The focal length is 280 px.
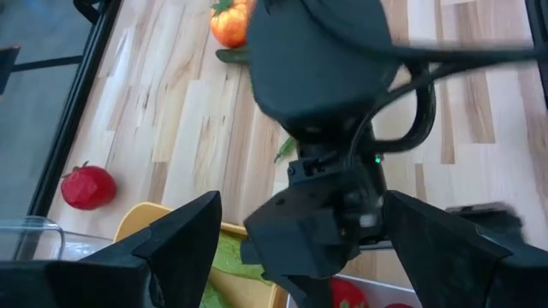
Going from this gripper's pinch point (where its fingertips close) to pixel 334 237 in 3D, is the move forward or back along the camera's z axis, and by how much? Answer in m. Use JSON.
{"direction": "forward", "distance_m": 0.019}

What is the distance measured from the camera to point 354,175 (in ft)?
0.500

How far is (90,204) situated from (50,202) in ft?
0.464

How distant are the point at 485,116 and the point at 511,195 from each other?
0.097 m

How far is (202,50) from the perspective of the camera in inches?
19.68

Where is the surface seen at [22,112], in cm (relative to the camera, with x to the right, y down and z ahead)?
(-187.0, -32.7, 202.0)

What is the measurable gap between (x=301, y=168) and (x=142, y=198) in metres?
0.350

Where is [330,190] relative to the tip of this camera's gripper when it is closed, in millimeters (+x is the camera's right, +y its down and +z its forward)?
(18, -2, 34)

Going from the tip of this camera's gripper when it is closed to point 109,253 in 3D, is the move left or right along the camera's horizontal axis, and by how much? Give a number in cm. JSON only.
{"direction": "left", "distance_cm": 4.7}

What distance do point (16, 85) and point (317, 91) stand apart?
2.929 metres

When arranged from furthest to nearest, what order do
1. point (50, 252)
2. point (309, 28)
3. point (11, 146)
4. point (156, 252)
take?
point (11, 146) > point (50, 252) > point (309, 28) > point (156, 252)

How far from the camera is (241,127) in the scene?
0.425 metres

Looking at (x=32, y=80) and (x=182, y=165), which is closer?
(x=182, y=165)

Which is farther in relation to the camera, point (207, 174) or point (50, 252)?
point (50, 252)

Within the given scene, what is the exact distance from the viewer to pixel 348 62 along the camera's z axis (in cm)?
11.4

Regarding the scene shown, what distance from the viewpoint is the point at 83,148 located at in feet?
1.656

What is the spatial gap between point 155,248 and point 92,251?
0.466 meters

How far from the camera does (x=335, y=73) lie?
0.115m

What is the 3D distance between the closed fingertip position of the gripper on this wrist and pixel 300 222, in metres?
0.026

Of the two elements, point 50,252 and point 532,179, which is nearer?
point 532,179

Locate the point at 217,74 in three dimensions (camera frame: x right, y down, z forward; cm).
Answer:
(-10.2, -14.0, 47.2)

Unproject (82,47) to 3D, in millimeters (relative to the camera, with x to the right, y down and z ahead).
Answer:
(-1466, -827, 2072)

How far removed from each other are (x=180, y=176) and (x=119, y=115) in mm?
192

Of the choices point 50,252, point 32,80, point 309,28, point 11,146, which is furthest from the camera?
point 32,80

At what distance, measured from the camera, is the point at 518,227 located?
12.6 cm

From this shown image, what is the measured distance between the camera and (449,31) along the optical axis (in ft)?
1.249

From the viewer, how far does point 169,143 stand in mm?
454
